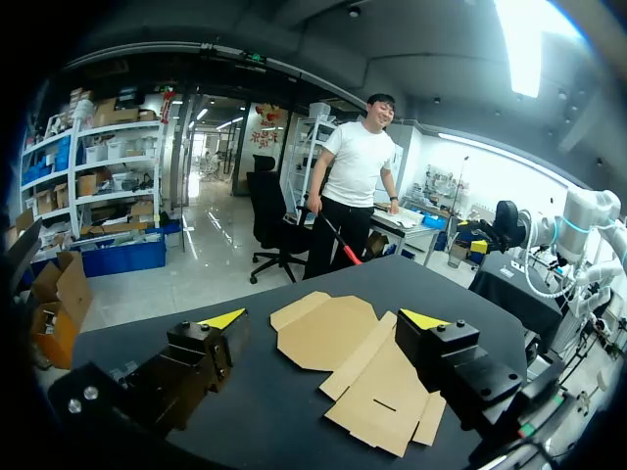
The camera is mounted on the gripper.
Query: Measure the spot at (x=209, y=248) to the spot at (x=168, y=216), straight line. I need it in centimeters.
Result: approx 63.5 cm
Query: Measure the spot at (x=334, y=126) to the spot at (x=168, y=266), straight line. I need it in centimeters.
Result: approx 275.1 cm
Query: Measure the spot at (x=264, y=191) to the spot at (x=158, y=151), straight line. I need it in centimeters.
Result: approx 121.5 cm
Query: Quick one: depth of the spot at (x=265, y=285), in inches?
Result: 67.6 in from the camera.
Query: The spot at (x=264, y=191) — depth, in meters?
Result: 1.729 m, roughly.
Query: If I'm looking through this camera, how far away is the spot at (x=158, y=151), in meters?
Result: It's about 1.379 m away.
